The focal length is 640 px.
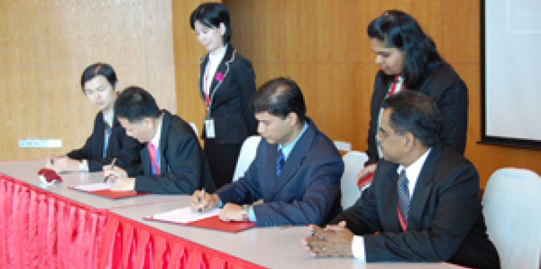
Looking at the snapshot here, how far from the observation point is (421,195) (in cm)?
210

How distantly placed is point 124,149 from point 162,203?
962mm

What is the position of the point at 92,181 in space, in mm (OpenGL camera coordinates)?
(-948, -249, -3402)

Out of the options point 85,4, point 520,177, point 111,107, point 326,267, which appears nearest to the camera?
point 326,267

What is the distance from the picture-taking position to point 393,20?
8.71 feet

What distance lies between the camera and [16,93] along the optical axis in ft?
19.3

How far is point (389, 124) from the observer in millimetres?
2105

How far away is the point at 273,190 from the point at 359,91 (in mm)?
3354

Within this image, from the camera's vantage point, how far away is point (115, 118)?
12.2 ft

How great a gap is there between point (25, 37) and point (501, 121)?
421cm

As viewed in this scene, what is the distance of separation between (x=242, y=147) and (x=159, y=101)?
3304 millimetres

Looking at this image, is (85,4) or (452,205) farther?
(85,4)

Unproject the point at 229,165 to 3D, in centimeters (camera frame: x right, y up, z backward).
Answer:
(-25, -19, -399)

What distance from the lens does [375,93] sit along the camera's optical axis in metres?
2.99

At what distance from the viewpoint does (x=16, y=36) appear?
19.2ft

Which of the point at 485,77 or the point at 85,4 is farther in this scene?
the point at 85,4

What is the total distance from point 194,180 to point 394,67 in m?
1.10

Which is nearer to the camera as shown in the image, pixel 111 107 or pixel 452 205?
pixel 452 205

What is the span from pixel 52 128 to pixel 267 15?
8.03 feet

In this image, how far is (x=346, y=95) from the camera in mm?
6055

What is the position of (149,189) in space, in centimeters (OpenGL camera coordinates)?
(-57, -26, -303)

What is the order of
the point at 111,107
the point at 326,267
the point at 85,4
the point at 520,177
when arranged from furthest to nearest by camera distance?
the point at 85,4 > the point at 111,107 > the point at 520,177 > the point at 326,267

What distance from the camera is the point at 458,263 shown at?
211 centimetres
